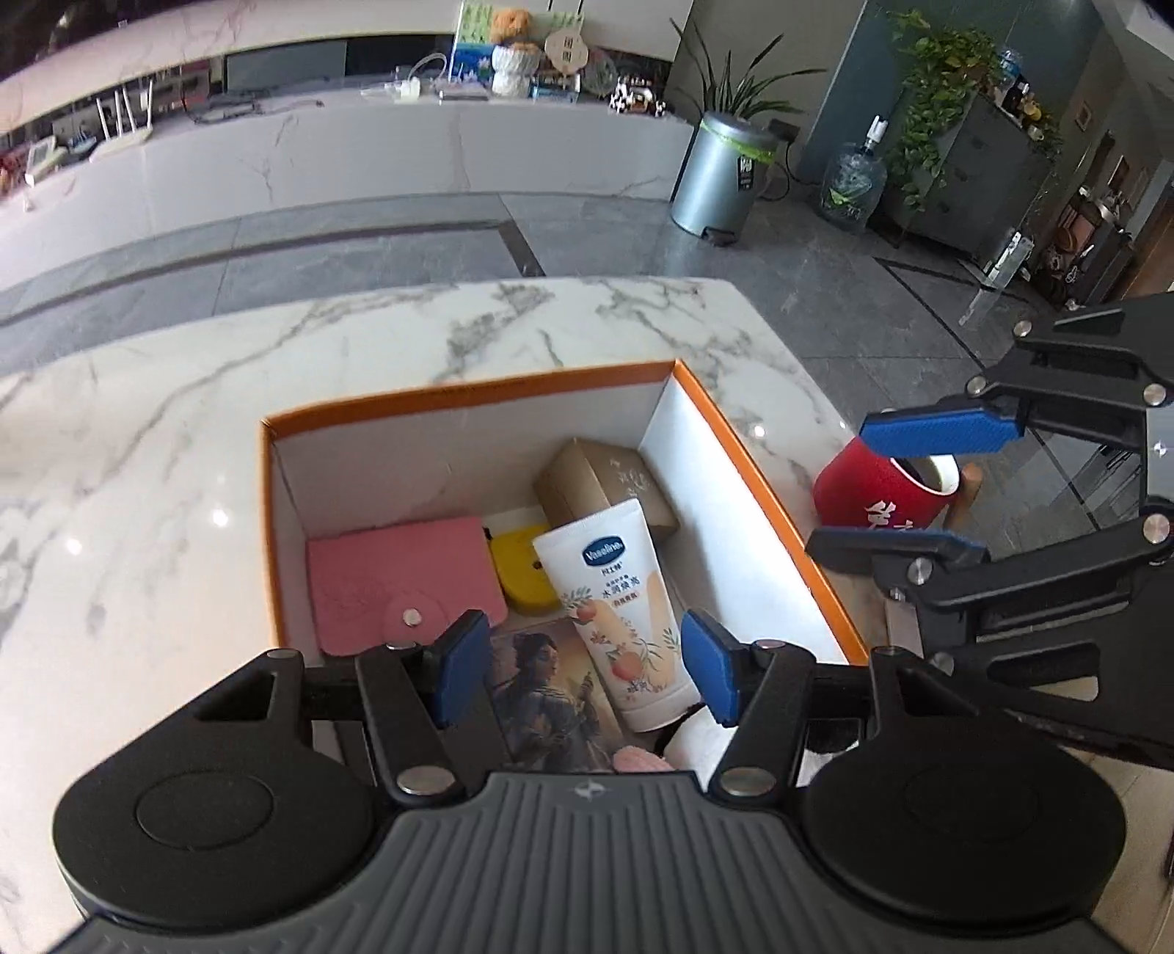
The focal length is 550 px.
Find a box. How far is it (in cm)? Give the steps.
Location: (588, 478)
Edge pixels: (538, 478), (664, 497)
Apparent size = sqrt((664 - 538)^2 + (497 - 478)^2) = 127 px
Real size ≈ 7.4 cm
Depth = focal length * real size / apparent size = 550 * 7.4 / 127 = 32.0 cm
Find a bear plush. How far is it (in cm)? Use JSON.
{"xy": [507, 28], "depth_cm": 117.0}
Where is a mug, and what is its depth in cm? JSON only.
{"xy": [866, 488], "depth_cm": 34.4}
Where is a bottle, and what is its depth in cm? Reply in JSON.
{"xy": [853, 180], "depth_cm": 189.7}
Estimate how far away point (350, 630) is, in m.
0.250
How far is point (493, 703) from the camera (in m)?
0.246
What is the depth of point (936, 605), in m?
0.107
